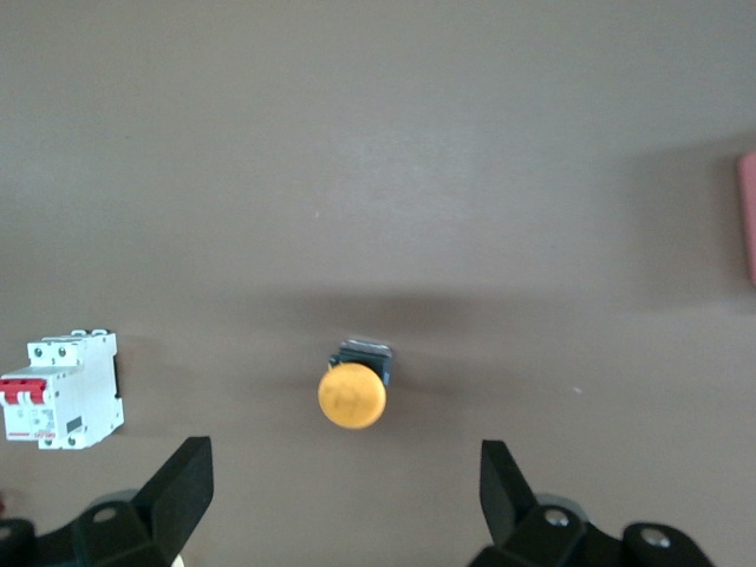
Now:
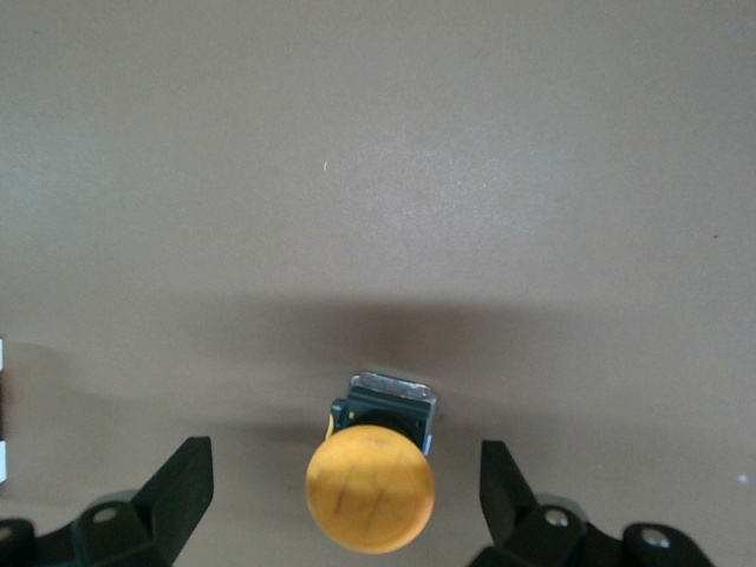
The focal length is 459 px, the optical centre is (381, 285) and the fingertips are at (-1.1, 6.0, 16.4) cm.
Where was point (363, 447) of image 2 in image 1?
[348, 374]
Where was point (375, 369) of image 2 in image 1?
[355, 337]
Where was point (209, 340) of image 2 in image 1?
[249, 325]
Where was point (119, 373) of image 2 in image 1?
[193, 351]
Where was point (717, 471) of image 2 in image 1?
[562, 387]
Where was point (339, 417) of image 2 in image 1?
[334, 363]
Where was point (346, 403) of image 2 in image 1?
[338, 356]
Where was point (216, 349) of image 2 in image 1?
[254, 330]
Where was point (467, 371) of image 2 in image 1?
[412, 336]
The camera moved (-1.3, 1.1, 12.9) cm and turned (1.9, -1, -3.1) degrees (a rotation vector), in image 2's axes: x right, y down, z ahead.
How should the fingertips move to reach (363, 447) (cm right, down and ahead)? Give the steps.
Match in image 1: (348, 374)
Lens distortion: small
Corrected for the turn = (348, 374) rotated by (-1.9, 1, 3.1) degrees = (351, 388)
Shift in y = 388 - 447 = -59 px
Pixels from centre = 388 - 285 = 103 px
Depth = (focal length × move down - pixels from centre × move ahead) / shift = (459 × 1.1 - 103 × 12.9) / (-59) = (504.9 - 1328.7) / (-59) = -823.8 / (-59) = 14.0 cm
Right of the camera = (x - centre x) × depth / focal length = (363 - 381) × 14.0 / 459 = -0.5 cm
Down from the camera = (y - centre y) × depth / focal length = (447 - 285) × 14.0 / 459 = 4.9 cm
From the fingertips = (right, down, depth) - fingertips = (-0.5, 4.9, 14.0) - (-1.1, 6.0, 16.4) = (0.6, -1.1, -2.4) cm
Between the fingers? maybe
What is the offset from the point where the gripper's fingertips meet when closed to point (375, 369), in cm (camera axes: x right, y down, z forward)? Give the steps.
Match in image 1: (355, 337)
Lens distortion: small, but the parallax is too slight for a reliable depth
Depth by eye ≈ 21.0 cm
Right of the camera = (x - centre x) × depth / focal length = (375 - 381) × 21.0 / 459 = -0.3 cm
Down from the camera = (y - centre y) × depth / focal length = (369 - 285) × 21.0 / 459 = 3.8 cm
From the fingertips = (right, down, depth) - fingertips = (-0.3, 3.8, 21.0) - (-1.1, 6.0, 16.4) = (0.8, -2.2, 4.6) cm
Between the fingers? no
